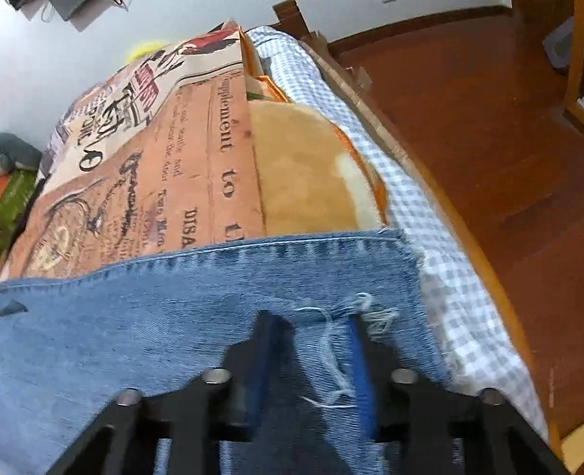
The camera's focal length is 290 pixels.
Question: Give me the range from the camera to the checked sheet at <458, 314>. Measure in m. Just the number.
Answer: 0.192

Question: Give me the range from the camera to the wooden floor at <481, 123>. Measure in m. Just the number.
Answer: 0.801

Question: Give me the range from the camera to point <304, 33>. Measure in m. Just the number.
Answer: 0.742

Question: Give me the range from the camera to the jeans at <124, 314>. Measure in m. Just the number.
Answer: 0.147

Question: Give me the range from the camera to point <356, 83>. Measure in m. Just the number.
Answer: 0.539

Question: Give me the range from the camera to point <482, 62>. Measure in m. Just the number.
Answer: 0.955

